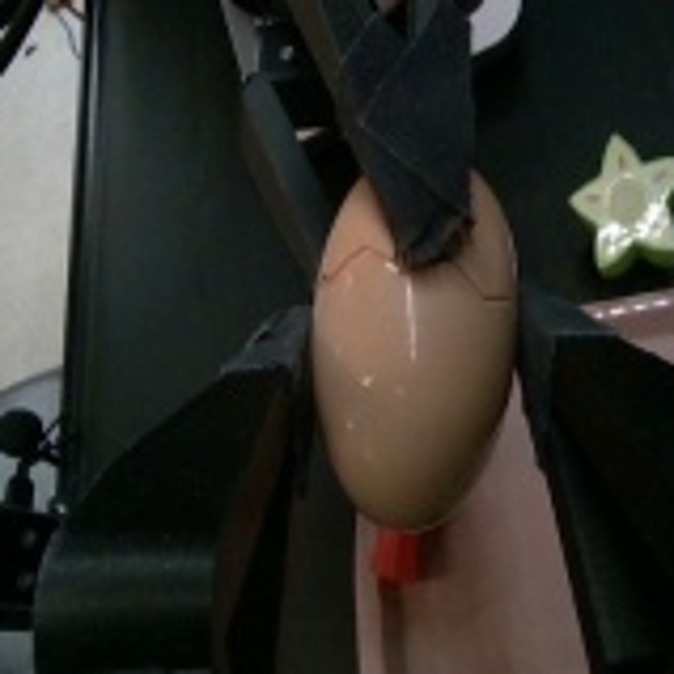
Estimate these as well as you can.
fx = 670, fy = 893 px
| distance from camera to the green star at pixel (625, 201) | 27.3 centimeters |
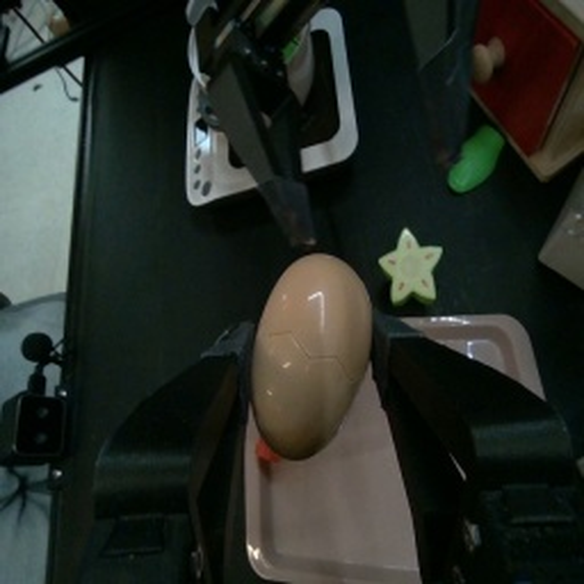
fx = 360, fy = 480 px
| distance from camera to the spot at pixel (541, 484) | 7.1 centimeters |
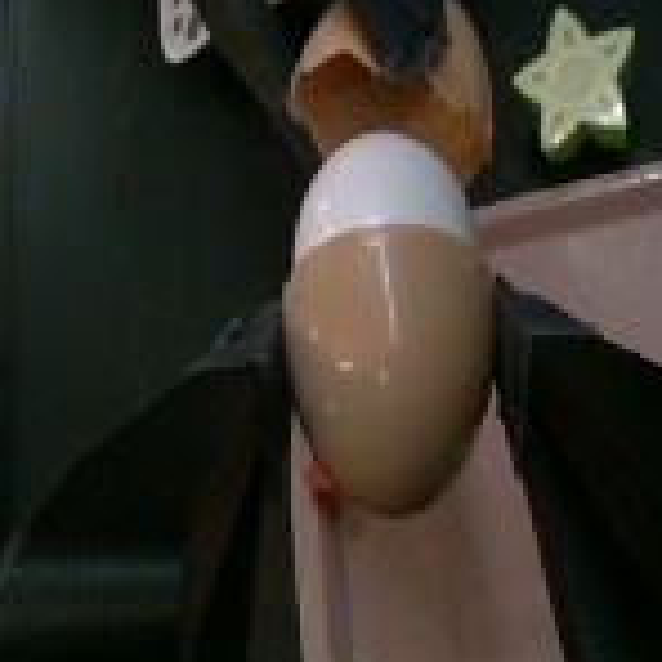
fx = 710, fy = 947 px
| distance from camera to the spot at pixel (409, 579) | 28.3 centimeters |
